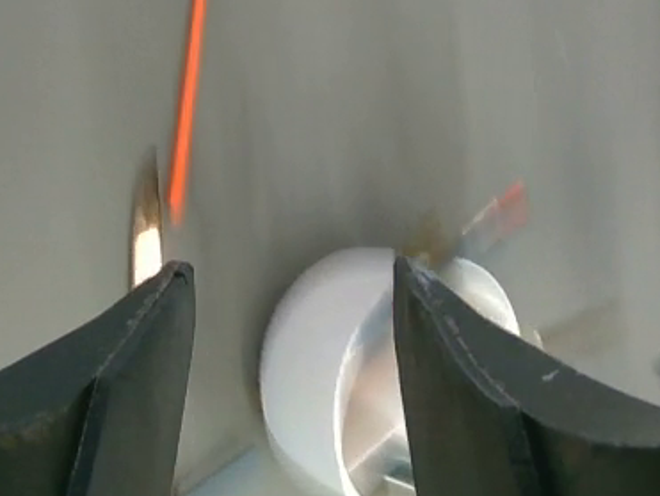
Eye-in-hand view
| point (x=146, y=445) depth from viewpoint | 10.5 centimetres |
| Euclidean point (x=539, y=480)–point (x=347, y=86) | 41.3 centimetres |
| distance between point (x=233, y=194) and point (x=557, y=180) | 32.3 centimetres |
